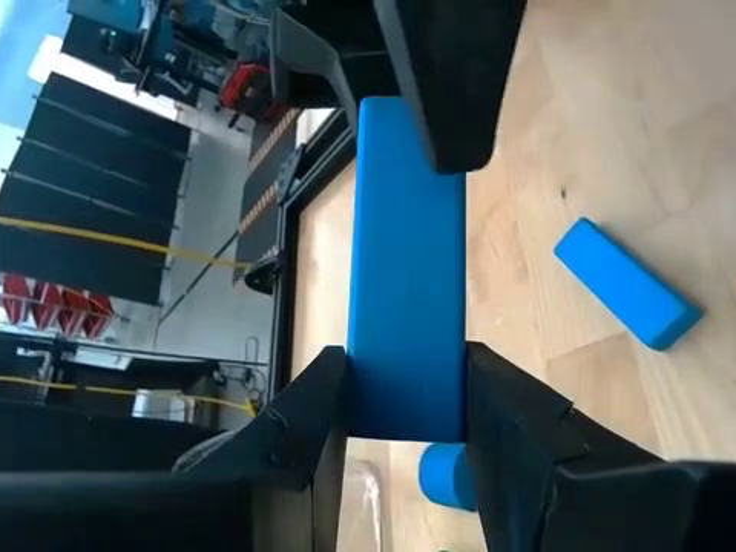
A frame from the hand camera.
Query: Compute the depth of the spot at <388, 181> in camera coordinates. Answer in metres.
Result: Approximately 0.107 m.
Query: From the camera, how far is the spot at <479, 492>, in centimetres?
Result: Approximately 8.9 cm.
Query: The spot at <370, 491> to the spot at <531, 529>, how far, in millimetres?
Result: Approximately 324 mm.
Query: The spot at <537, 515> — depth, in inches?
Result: Approximately 2.6 in.
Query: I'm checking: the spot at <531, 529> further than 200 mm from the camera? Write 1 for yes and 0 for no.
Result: 0
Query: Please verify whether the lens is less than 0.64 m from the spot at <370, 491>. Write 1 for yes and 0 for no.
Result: 1
